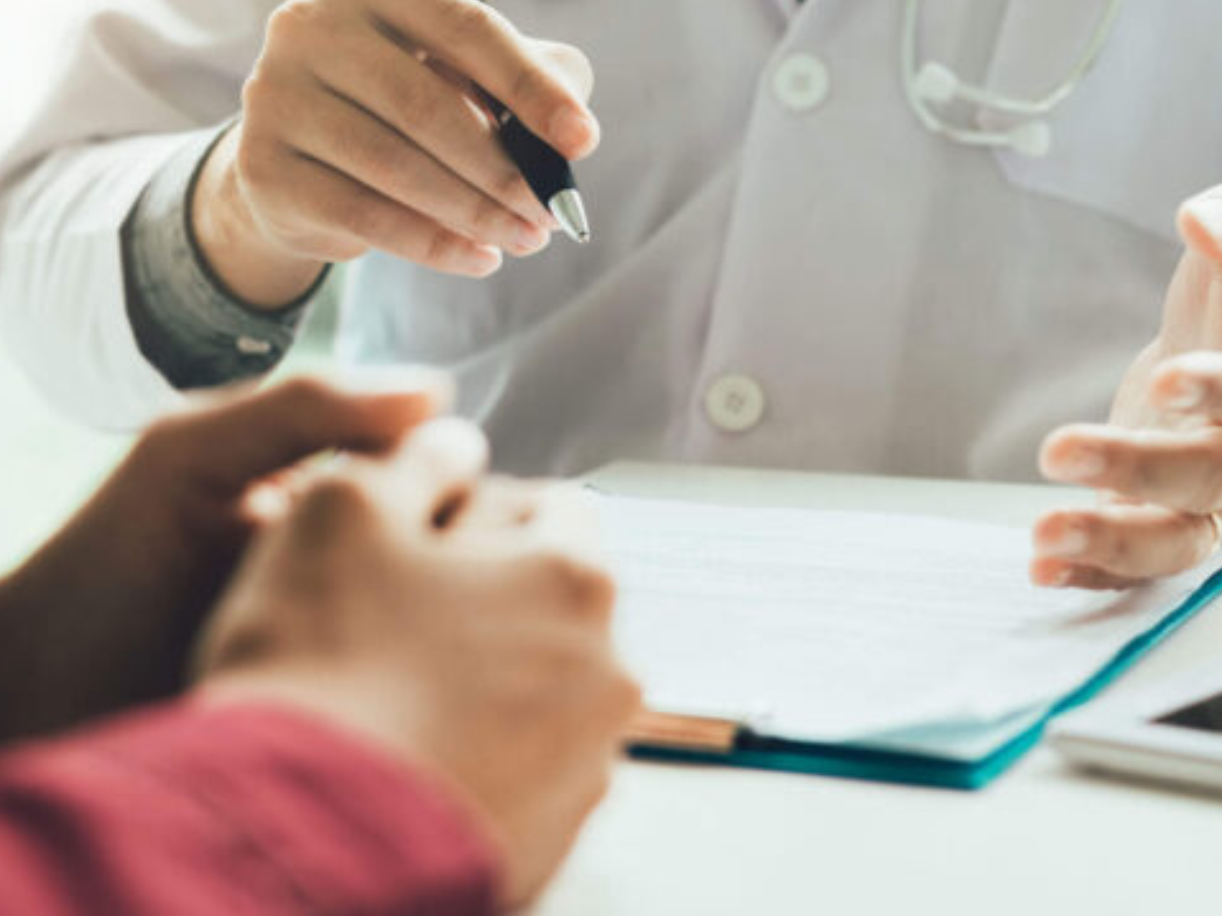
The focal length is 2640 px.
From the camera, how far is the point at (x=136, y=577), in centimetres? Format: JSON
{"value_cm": 87.2}
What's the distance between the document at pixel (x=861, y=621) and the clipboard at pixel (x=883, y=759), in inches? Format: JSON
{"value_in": 5.2}
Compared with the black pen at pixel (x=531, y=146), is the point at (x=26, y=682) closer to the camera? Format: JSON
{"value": true}
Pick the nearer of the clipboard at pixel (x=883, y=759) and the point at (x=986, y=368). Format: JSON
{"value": "clipboard at pixel (x=883, y=759)"}
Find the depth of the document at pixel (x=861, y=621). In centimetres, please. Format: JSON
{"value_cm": 105.3}
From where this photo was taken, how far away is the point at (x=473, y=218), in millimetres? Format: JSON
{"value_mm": 1240}
